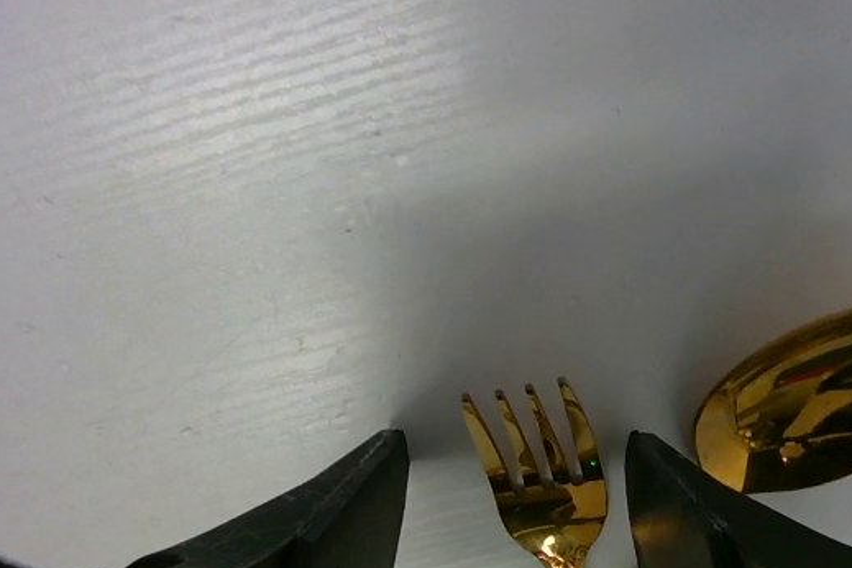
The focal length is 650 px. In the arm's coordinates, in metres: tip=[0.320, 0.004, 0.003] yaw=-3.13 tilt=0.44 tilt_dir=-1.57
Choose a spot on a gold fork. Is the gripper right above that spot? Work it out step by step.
Gold fork: pixel (554, 517)
Going straight down, the gripper lands at: (513, 439)
Error right in the picture ~ 0.010 m
Error up in the picture ~ -0.019 m
Picture right, in the arm's axes = (cos(yaw), sin(yaw)) = (cos(-3.13), sin(-3.13)) = (-1.000, -0.012)
Picture up, in the arm's axes = (-sin(yaw), cos(yaw)) = (0.012, -1.000)
Move = error right * picture right + error up * picture up = 0.010 * (-1.000, -0.012) + (-0.019) * (0.012, -1.000) = (-0.010, 0.019) m
Goal = tip + move = (0.320, 0.004) + (-0.010, 0.019) = (0.310, 0.023) m
Length of the move = sqrt((-0.010)**2 + 0.019**2) = 0.021 m
Lined up (within 0.02 m)? 0.021 >= 0.02, so no
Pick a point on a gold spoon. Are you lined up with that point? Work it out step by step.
Gold spoon: pixel (849, 388)
Going straight down, the gripper lands at: (513, 439)
Error right in the picture ~ 0.061 m
Error up in the picture ~ 0.026 m
Picture right, in the arm's axes = (cos(yaw), sin(yaw)) = (cos(-3.13), sin(-3.13)) = (-1.000, -0.012)
Picture up, in the arm's axes = (-sin(yaw), cos(yaw)) = (0.012, -1.000)
Move = error right * picture right + error up * picture up = 0.061 * (-1.000, -0.012) + 0.026 * (0.012, -1.000) = (-0.061, -0.027) m
Goal = tip + move = (0.320, 0.004) + (-0.061, -0.027) = (0.259, -0.023) m
Length of the move = sqrt((-0.061)**2 + (-0.027)**2) = 0.067 m
Lined up (within 0.02 m)? 0.067 >= 0.02, so no
